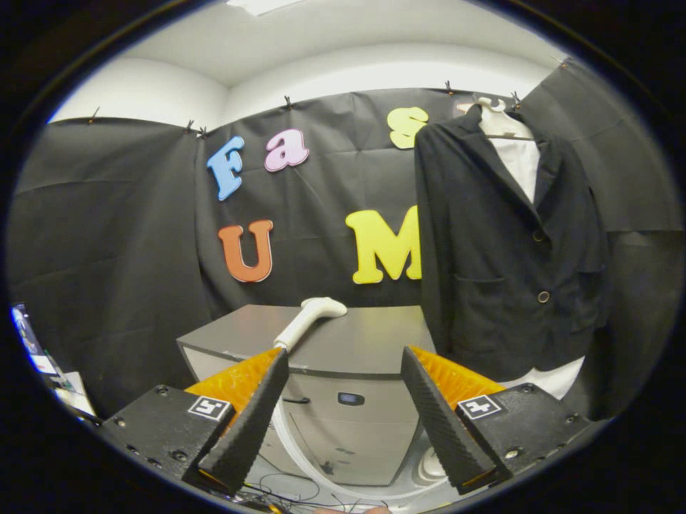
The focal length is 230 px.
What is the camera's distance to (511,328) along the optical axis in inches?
11.96

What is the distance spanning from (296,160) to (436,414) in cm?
99.4

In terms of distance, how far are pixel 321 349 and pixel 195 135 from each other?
4.038 feet

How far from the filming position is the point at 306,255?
36.23 inches

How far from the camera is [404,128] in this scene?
78.1 cm

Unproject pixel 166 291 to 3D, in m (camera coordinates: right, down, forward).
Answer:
(-0.752, 0.162, 0.748)

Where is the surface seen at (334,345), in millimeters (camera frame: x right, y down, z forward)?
(-17, 184, 390)

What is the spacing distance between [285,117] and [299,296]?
3.107 feet

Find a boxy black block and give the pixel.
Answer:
[160, 428]

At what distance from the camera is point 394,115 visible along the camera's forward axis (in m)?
0.78

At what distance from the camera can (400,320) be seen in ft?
1.62

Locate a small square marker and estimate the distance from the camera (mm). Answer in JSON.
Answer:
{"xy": [210, 407], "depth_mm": 58}

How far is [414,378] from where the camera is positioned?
110 mm

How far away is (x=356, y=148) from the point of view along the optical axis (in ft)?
2.75

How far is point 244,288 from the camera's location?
0.99 m

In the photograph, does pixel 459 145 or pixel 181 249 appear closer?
pixel 459 145

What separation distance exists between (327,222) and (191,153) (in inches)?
32.10

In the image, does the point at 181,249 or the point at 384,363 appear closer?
the point at 384,363

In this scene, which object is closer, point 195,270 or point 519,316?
point 519,316
